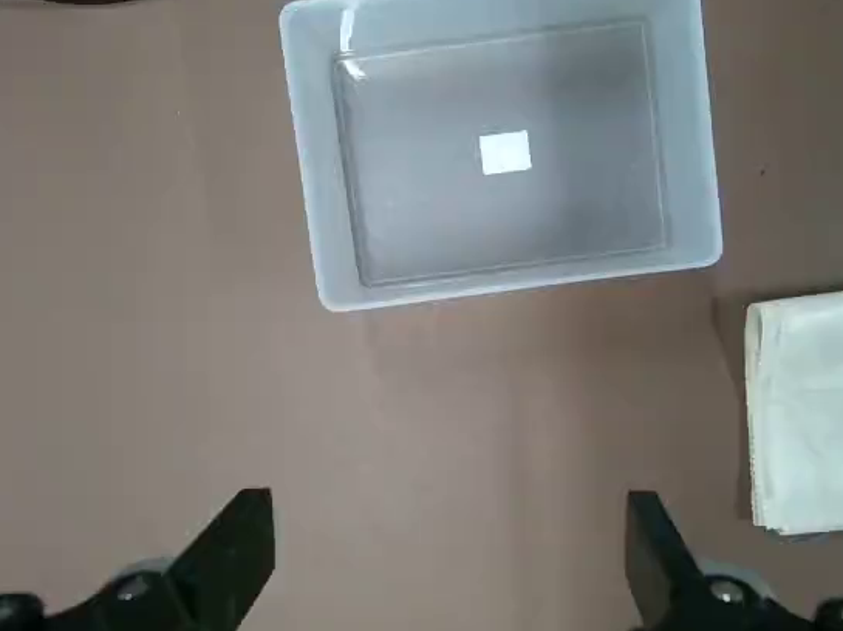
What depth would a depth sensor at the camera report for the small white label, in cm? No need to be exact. Approximately 57cm
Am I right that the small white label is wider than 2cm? Yes
